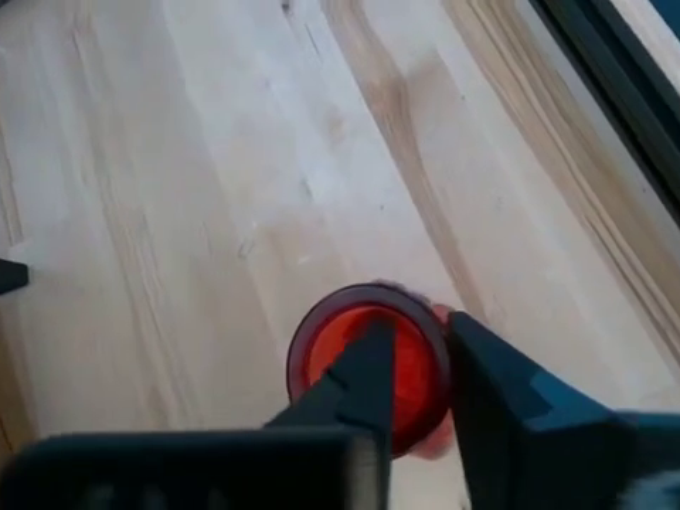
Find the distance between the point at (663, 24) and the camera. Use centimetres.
About 16.9 centimetres.
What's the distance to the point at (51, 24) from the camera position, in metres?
Maybe 0.269 metres.
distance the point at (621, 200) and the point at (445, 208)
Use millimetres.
Around 69 millimetres.
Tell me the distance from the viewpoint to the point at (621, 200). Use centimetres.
About 17.4 centimetres from the camera.
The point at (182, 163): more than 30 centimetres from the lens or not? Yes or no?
no
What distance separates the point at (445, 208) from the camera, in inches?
I'd estimate 7.6 inches.
